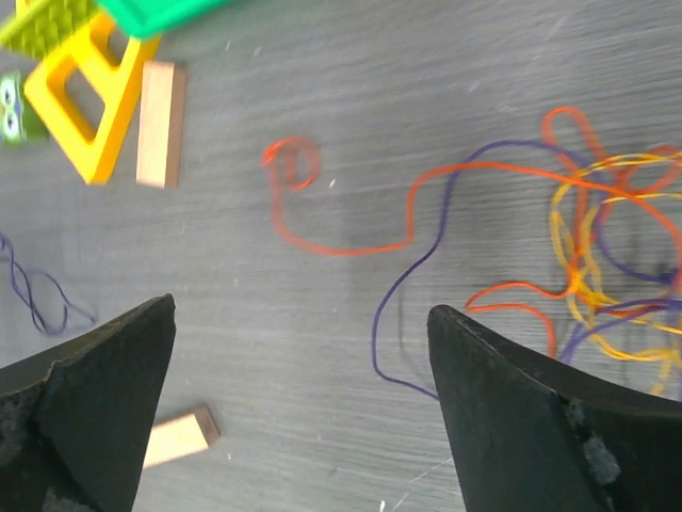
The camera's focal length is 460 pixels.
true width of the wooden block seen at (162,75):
2.8 centimeters
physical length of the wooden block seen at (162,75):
7.7 centimeters
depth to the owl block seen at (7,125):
35.2 centimeters
